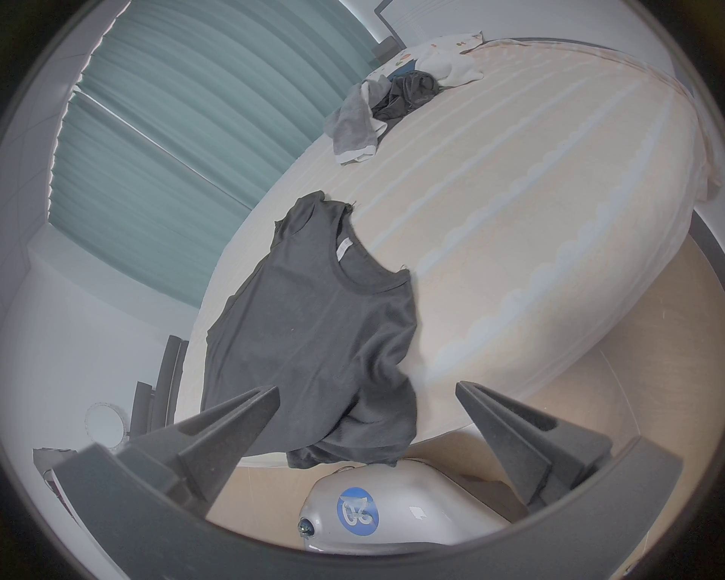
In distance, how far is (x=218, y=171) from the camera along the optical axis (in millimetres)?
1191

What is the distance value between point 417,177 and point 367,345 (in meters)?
0.226

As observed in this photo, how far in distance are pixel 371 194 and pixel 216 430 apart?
32.1cm

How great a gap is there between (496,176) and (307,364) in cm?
28.7

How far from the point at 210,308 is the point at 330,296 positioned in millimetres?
860

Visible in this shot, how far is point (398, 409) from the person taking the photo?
0.434 feet

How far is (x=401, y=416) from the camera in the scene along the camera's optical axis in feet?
0.428

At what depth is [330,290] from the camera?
0.782 ft

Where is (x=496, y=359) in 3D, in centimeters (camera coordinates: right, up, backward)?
(9.0, -4.7, -11.3)

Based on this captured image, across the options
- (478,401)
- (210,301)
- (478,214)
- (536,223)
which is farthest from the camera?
(210,301)

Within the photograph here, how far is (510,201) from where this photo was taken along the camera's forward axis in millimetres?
142

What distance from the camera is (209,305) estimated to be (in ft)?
2.706

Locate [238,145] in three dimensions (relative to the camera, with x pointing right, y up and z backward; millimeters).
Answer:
(-943, 1094, -1112)

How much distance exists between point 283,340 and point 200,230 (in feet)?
6.509

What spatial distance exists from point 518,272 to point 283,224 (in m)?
0.474

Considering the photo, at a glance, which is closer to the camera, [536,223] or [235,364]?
[536,223]

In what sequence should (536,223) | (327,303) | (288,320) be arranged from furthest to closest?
1. (288,320)
2. (327,303)
3. (536,223)

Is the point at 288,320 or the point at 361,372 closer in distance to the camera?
the point at 361,372

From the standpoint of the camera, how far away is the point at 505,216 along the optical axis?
0.140 meters

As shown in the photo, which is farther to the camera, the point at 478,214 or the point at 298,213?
the point at 298,213

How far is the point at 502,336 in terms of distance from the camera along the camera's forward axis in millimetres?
114

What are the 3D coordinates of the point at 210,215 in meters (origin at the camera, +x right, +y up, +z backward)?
(-1.370, 0.674, -1.421)

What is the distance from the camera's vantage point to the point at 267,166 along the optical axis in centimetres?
130.3
